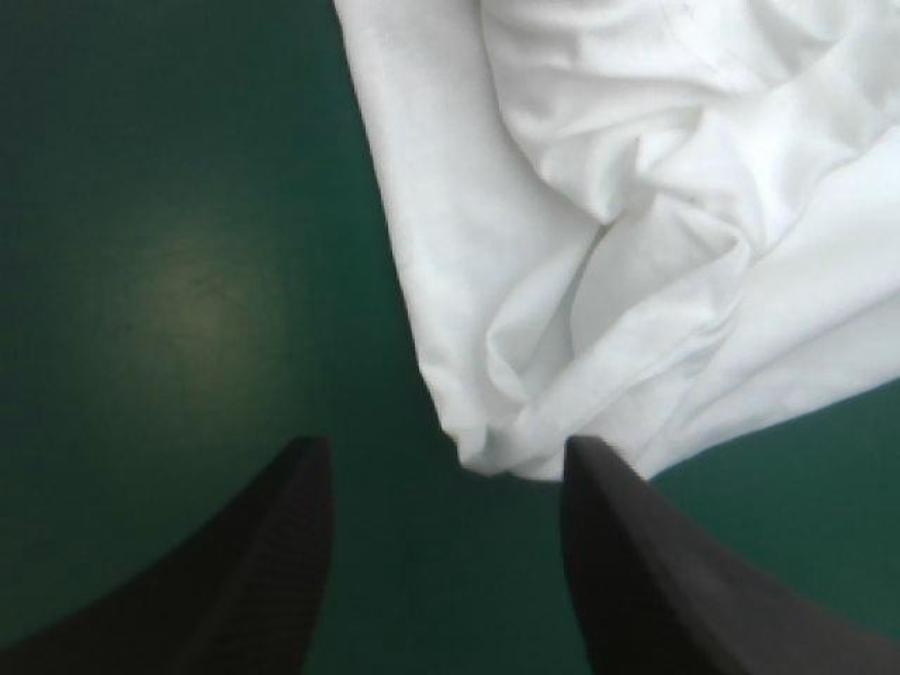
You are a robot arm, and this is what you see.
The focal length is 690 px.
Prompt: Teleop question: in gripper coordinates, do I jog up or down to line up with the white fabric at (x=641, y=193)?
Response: Up.

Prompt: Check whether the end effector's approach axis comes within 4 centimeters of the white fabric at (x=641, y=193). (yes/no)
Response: No.

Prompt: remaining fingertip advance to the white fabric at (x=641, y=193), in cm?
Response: 8.0 centimeters.

